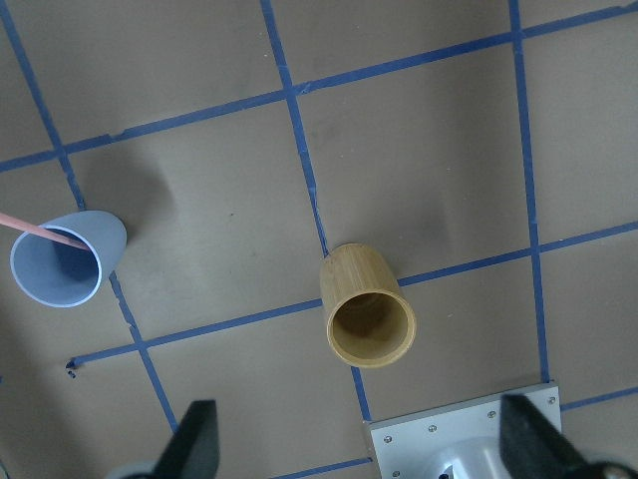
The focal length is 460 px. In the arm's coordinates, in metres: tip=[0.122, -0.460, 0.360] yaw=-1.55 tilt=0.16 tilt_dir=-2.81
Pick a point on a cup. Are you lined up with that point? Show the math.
Cup: pixel (61, 274)
Going straight down, the gripper lands at: (315, 206)
Error right in the image ≈ -0.255 m
Error up in the image ≈ -0.050 m
Image right, in the arm's axes = (cos(yaw), sin(yaw)) = (cos(-1.55), sin(-1.55)) = (0.021, -1.000)
Image up, in the arm's axes = (-sin(yaw), cos(yaw)) = (1.000, 0.021)
Move = error right × image right + error up × image up = -0.255 × (0.021, -1.000) + (-0.050) × (1.000, 0.021) = (-0.055, 0.254) m
Goal = tip + move = (0.122, -0.460) + (-0.055, 0.254) = (0.067, -0.206) m
Length of the move = √((-0.055)² + 0.254²) = 0.260 m
Lined up (within 0.02 m)? 0.260 ≥ 0.02, so no
